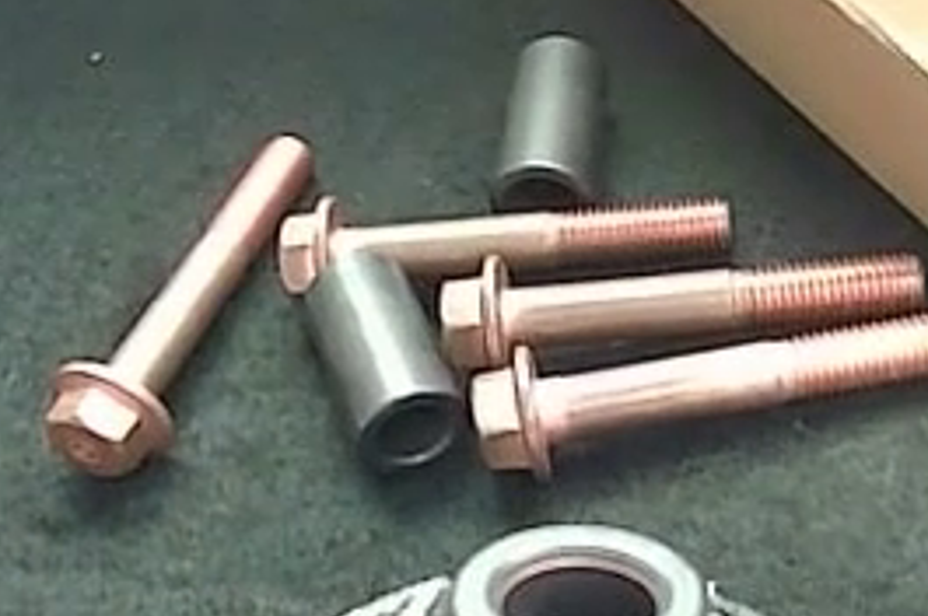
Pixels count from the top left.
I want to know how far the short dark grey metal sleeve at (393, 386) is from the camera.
About 24.5 cm.
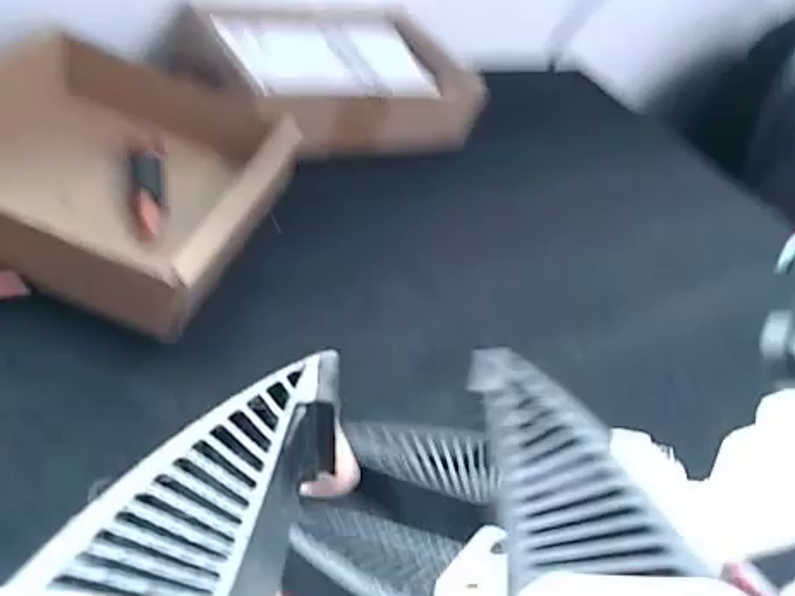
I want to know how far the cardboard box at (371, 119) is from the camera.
About 56.1 cm.
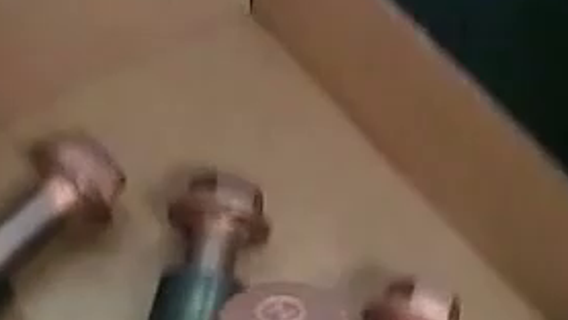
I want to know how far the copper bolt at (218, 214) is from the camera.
About 19.2 cm.
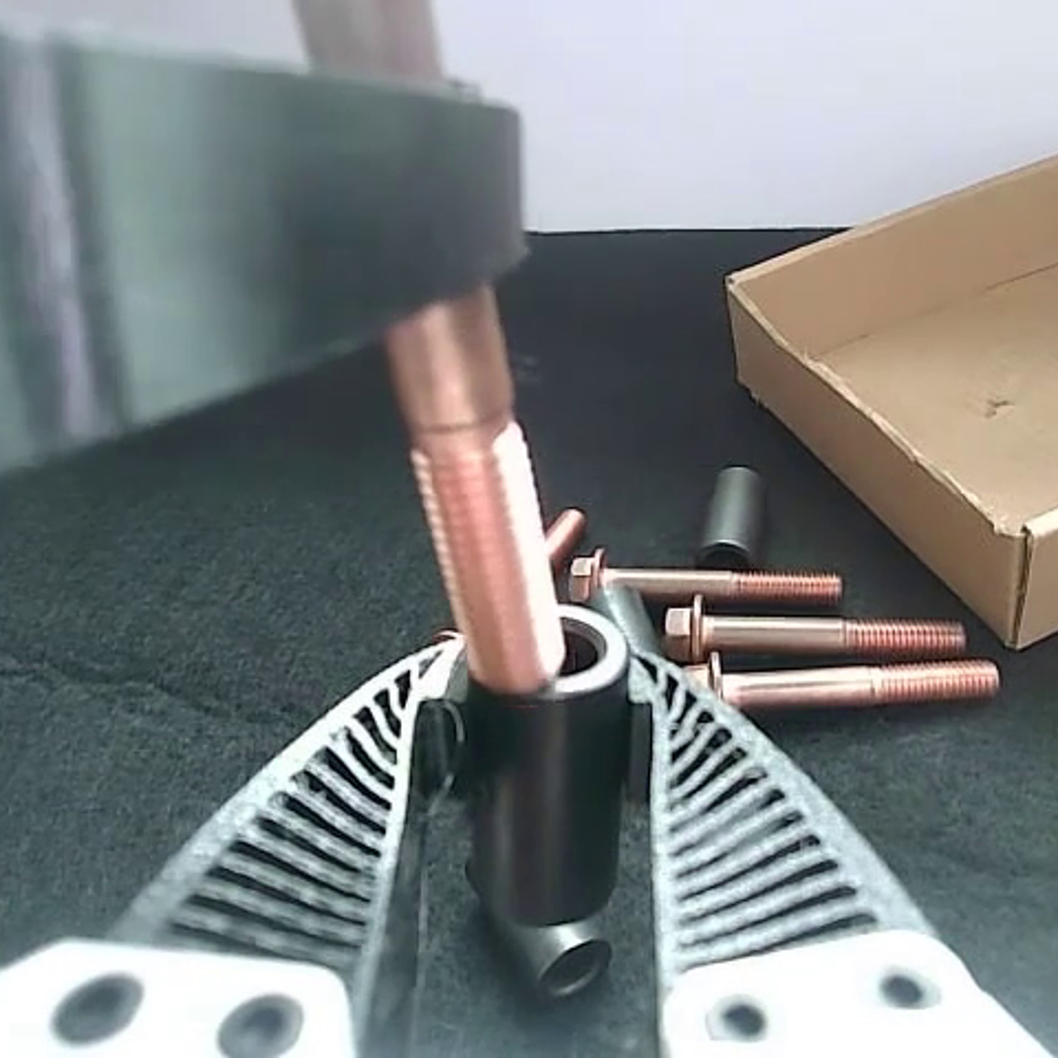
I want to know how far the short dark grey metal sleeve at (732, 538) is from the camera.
About 28.7 cm.
